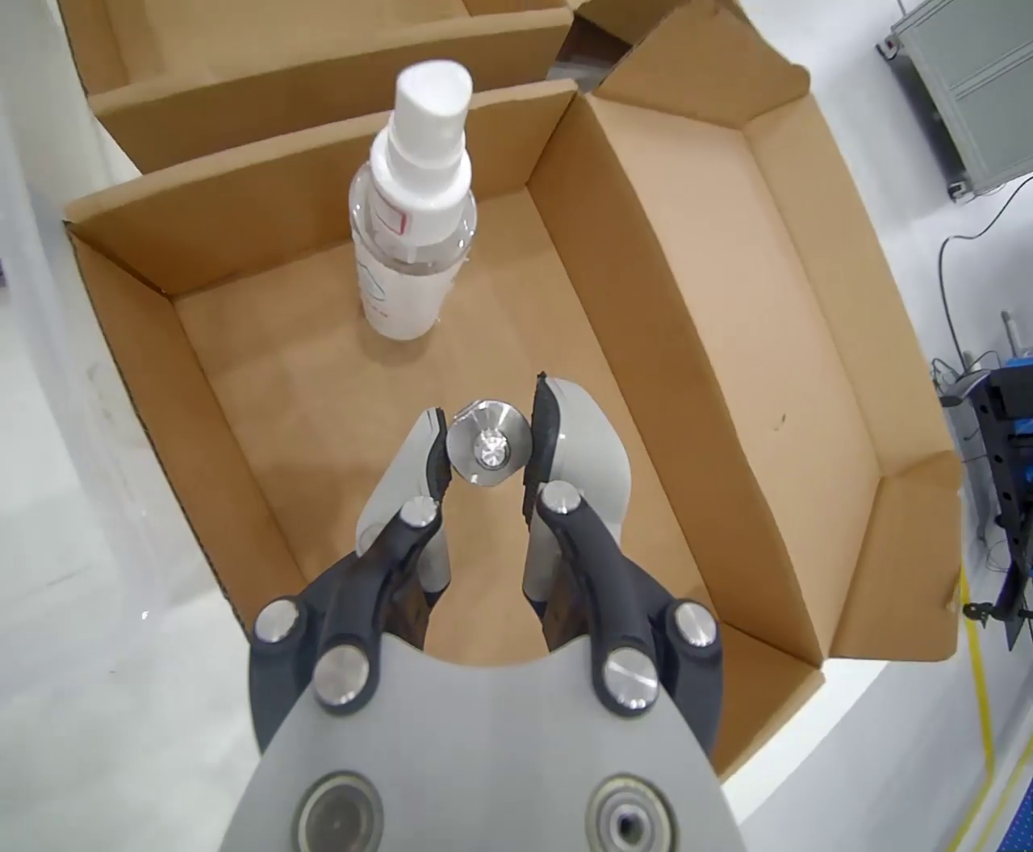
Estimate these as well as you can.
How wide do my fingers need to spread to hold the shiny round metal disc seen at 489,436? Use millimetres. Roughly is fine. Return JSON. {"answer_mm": 26}
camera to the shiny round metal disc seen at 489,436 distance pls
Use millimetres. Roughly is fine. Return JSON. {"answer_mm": 114}
